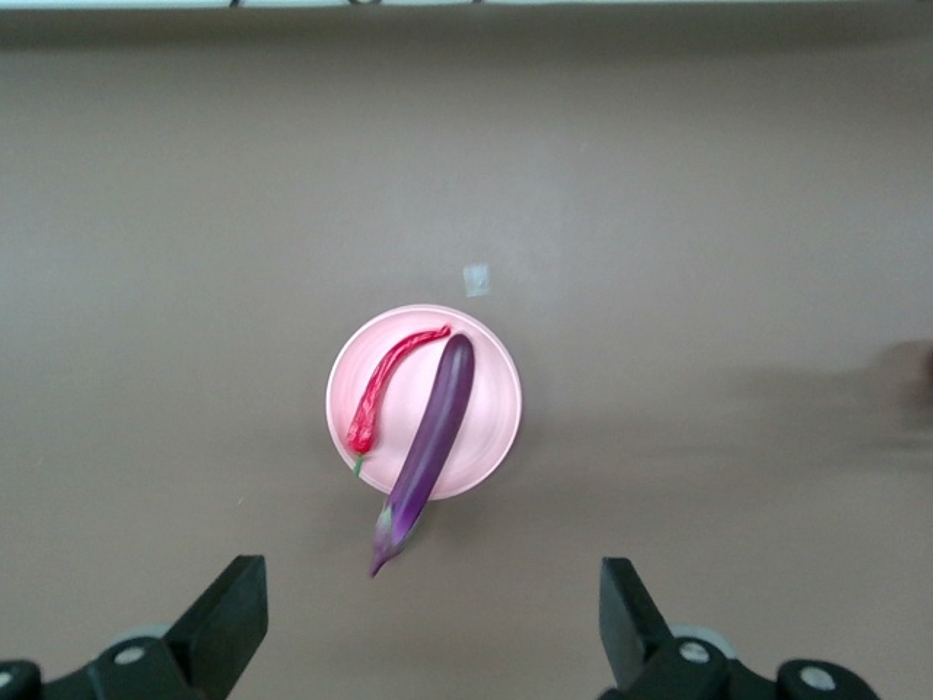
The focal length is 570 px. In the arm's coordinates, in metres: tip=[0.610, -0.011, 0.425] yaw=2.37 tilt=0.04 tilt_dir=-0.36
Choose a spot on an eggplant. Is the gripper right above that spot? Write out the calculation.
Eggplant: at (432, 438)
Going straight down, the gripper lands at: (477, 373)
Error right in the image ≈ -0.045 m
Error up in the image ≈ -0.059 m
Image right, in the arm's axes = (cos(yaw), sin(yaw)) = (cos(2.37), sin(2.37)) = (-0.717, 0.697)
Image up, in the arm's axes = (-sin(yaw), cos(yaw)) = (-0.697, -0.717)
Move = error right * image right + error up * image up = -0.045 * (-0.717, 0.697) + (-0.059) * (-0.697, -0.717) = (0.073, 0.011) m
Target = tip + move = (0.610, -0.011) + (0.073, 0.011) = (0.683, 0.000) m
Length of the move = sqrt(0.073^2 + 0.011^2) = 0.074 m
Lined up (within 0.02 m)? 0.074 >= 0.02, so no
